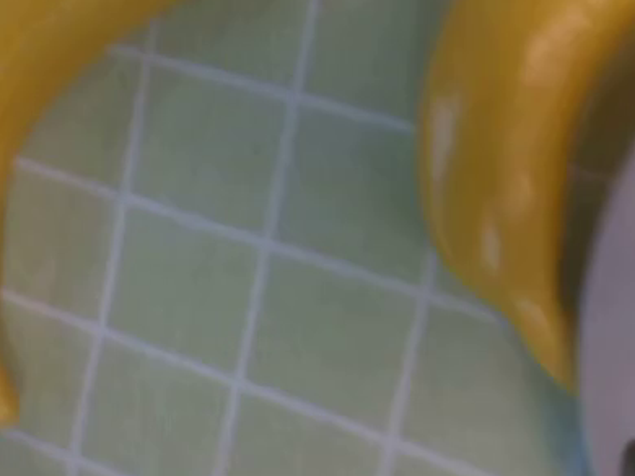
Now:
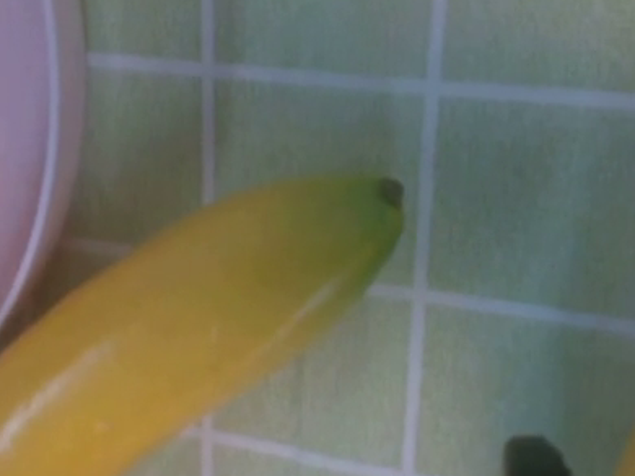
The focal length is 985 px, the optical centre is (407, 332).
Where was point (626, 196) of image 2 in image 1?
out of view
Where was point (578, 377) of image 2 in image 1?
[429, 10]
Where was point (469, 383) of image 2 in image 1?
[351, 16]
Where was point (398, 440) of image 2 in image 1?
[291, 64]
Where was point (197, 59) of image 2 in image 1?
out of view
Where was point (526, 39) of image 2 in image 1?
out of view
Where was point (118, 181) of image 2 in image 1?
out of view
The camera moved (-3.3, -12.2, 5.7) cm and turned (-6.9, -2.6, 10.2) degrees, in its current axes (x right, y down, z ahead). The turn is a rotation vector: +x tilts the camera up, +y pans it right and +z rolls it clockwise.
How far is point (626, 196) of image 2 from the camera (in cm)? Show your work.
Same point in image 1: out of view, so can't triangulate
Depth ≈ 17.5 cm
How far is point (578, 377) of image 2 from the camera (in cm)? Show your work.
Same point in image 1: (429, 10)
Lens distortion: small
With the camera's turn undone = (429, 10) rotated by (6.9, 2.6, -10.2) degrees = (405, -130)
Shift in y = -130 - 377 = -507 px
Pixels from centre = -130 - 332 = -462 px
Depth = (focal length * move down - pixels from centre * move ahead) / shift = (985 * (-12.2) - (-462) * 5.7) / (-507) = (-12017 - (-2633.4)) / (-507) = -9383.6 / (-507) = 18.5 cm
